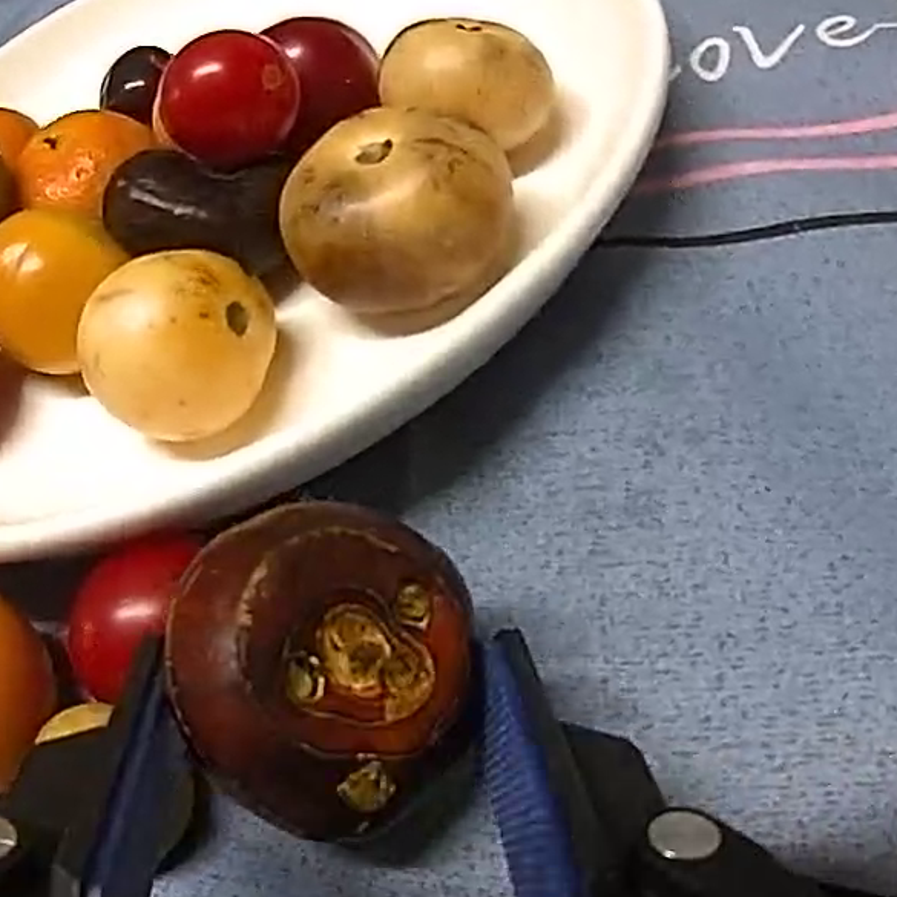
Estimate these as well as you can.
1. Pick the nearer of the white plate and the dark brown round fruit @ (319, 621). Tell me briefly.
The nearer one is the dark brown round fruit.
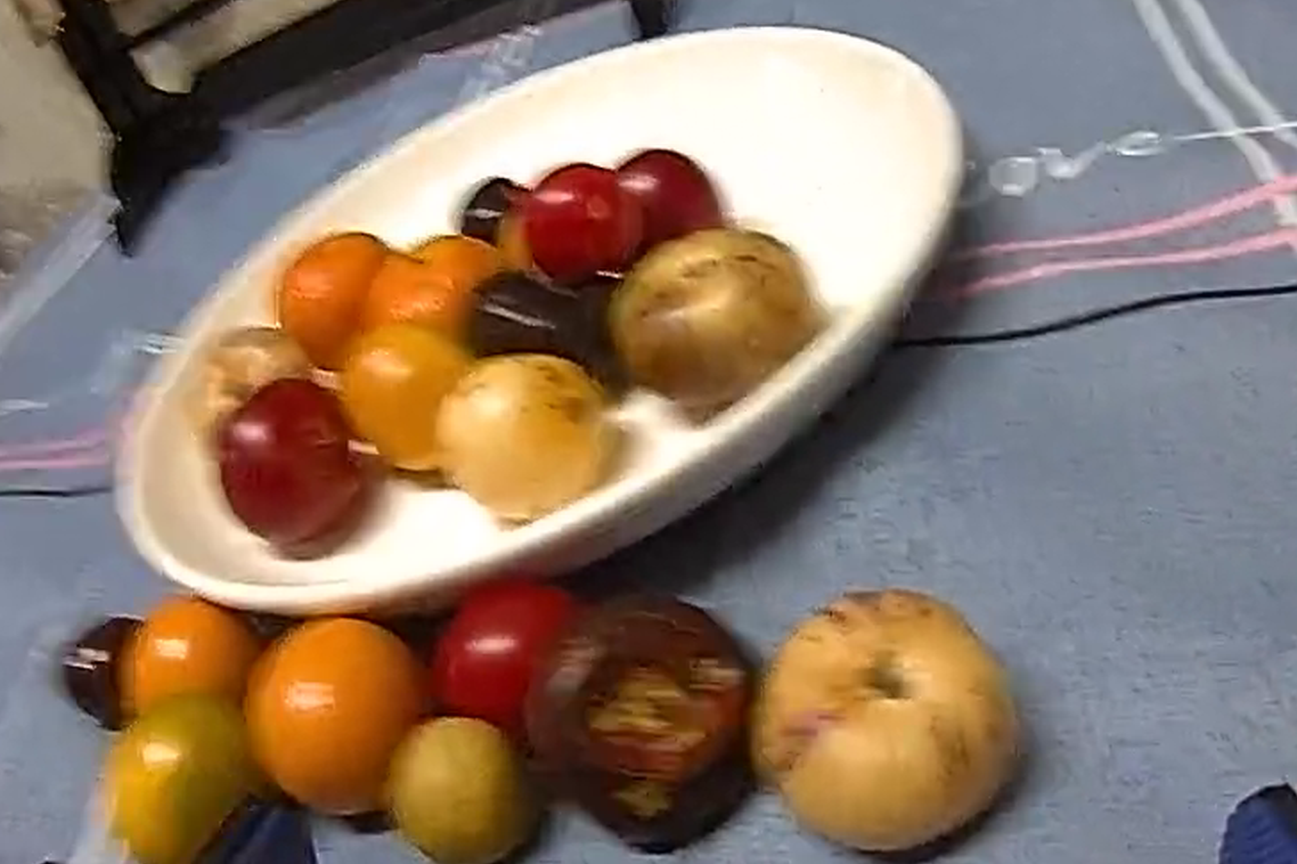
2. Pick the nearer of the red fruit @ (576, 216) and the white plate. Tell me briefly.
The nearer one is the red fruit.
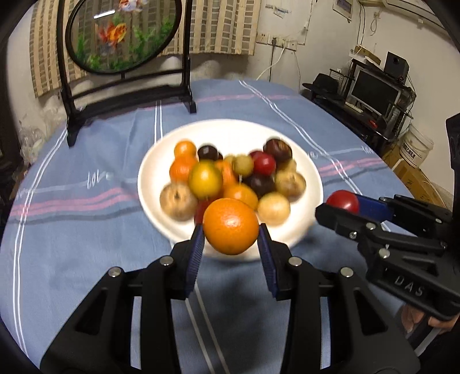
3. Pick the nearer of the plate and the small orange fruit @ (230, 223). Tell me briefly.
The nearer one is the small orange fruit.
